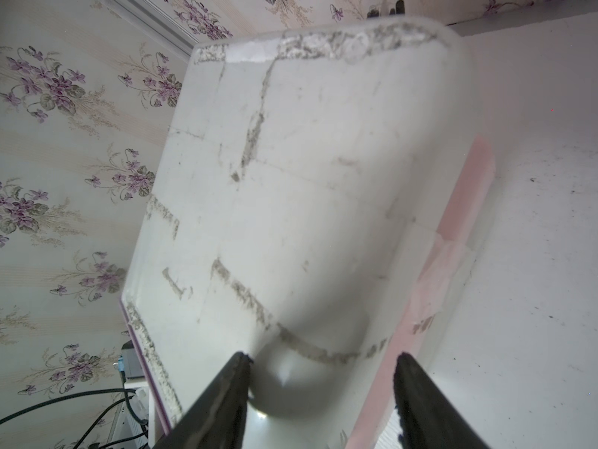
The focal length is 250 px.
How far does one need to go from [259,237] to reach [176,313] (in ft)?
0.25

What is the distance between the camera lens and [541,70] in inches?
9.05

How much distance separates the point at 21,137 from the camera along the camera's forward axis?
0.50 m

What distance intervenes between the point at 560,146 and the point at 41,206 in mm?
809

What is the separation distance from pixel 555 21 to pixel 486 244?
0.711 ft

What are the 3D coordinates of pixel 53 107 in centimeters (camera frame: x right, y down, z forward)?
(-46.0, -20.5, 51.1)

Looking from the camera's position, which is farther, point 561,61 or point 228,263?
point 561,61

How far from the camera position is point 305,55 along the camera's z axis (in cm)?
10.1

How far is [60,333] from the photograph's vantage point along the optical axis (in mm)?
603

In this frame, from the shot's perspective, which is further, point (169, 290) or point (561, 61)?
point (561, 61)

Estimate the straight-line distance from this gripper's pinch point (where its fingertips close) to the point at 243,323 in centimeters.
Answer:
3.3

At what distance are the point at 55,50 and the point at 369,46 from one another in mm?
668

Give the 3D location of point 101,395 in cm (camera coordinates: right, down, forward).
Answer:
(-50.1, 40.7, 68.7)

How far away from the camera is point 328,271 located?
0.08 meters

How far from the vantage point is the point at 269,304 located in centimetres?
9.1

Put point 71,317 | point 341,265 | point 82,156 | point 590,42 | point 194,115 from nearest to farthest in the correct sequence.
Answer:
point 341,265 → point 194,115 → point 590,42 → point 82,156 → point 71,317

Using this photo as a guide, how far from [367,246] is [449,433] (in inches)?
1.83

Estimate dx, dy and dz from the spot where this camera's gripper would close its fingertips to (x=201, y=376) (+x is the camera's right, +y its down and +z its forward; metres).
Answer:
(-0.051, 0.013, 0.022)

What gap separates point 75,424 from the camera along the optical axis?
26.10 inches

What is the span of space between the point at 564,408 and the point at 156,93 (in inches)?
31.62

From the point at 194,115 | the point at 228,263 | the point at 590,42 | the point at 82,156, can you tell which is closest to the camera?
the point at 228,263

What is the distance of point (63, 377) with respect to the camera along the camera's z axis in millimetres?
625

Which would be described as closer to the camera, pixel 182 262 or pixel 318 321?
pixel 318 321

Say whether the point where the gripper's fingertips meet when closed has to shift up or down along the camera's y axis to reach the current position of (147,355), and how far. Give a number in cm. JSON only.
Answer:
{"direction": "down", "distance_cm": 2.4}

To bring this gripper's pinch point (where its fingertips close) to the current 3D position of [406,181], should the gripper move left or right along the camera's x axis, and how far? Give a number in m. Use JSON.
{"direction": "right", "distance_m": 0.023}

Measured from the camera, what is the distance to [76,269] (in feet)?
1.95

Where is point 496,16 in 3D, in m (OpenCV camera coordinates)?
(0.231, -0.226, 0.274)
